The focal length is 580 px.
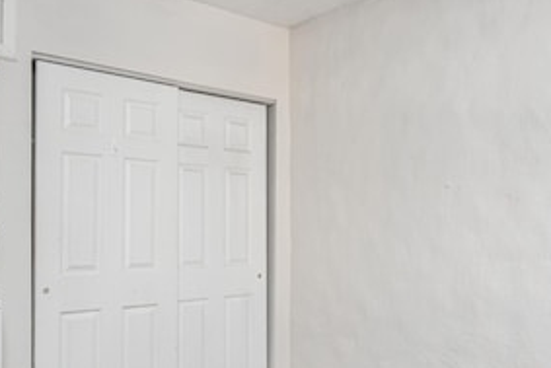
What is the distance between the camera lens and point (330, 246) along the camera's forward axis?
3742mm

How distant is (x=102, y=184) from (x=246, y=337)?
1358mm

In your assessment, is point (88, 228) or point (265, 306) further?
point (265, 306)

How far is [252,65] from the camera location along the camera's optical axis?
13.2 ft

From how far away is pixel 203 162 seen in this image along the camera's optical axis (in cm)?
390

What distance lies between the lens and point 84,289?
11.1 ft

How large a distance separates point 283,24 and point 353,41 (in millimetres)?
658

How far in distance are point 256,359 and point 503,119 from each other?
2305 mm

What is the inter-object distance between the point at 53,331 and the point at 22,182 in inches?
31.0

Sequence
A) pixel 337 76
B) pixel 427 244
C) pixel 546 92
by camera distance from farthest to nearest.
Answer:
pixel 337 76 → pixel 427 244 → pixel 546 92

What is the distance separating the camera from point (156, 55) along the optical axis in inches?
143

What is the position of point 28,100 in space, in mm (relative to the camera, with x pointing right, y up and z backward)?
(-1214, 413, -3268)

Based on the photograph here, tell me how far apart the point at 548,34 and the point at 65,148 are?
8.32 ft

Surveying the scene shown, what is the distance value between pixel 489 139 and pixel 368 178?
87cm

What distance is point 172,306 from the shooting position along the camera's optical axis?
3645mm

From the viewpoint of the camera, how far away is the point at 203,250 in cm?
384

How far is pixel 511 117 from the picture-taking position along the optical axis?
2.71 m

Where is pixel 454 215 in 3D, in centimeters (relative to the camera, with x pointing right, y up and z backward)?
(95, -16, -295)

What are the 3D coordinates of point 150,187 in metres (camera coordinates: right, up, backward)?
(-0.70, -0.03, -3.62)

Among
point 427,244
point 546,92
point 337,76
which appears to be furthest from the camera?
point 337,76

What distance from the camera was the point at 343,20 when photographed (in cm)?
374

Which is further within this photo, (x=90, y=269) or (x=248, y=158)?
(x=248, y=158)

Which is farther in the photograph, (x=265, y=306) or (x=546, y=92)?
(x=265, y=306)
